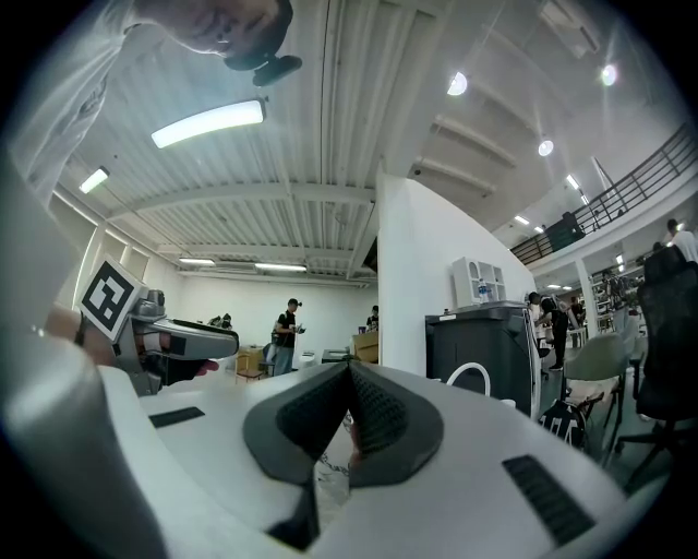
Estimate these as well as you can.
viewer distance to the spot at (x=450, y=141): 146 in
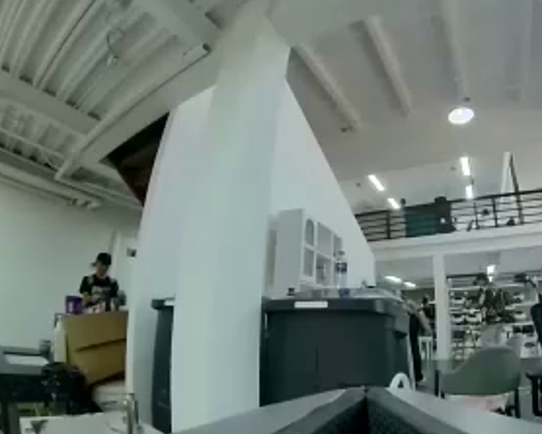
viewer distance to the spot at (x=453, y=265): 228 in
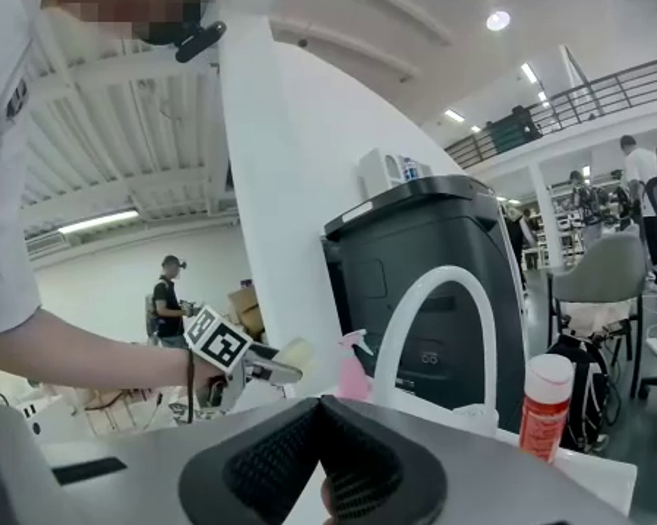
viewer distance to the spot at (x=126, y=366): 9 in
